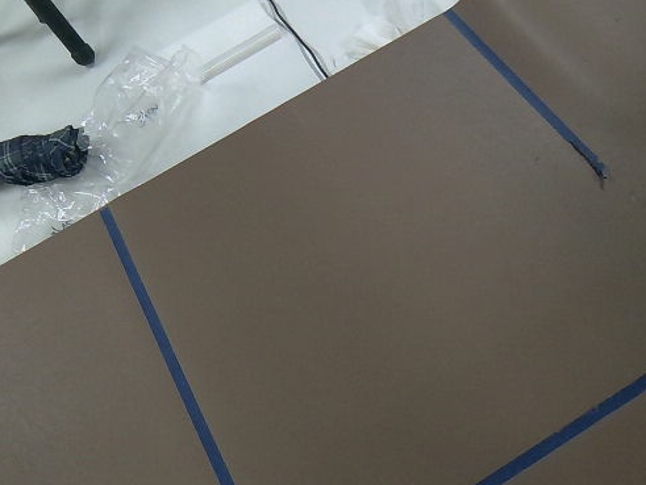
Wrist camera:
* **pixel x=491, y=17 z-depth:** 0.62 m
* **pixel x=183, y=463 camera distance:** 0.49 m
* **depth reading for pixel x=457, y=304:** 0.50 m
